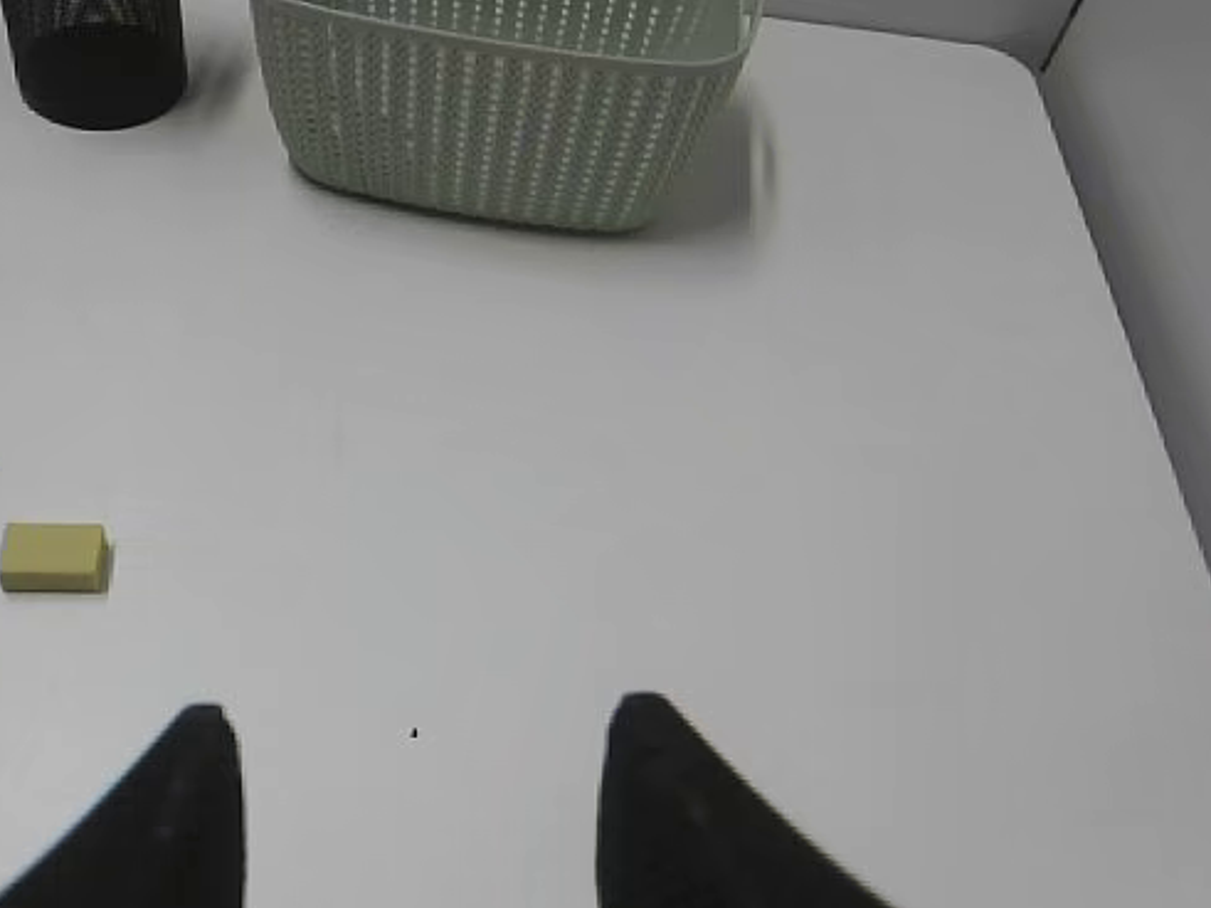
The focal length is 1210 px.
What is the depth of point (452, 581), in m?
0.40
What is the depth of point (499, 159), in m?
0.48
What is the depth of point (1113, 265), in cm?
55.7
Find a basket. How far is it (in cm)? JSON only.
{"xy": [521, 109], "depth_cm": 46.3}
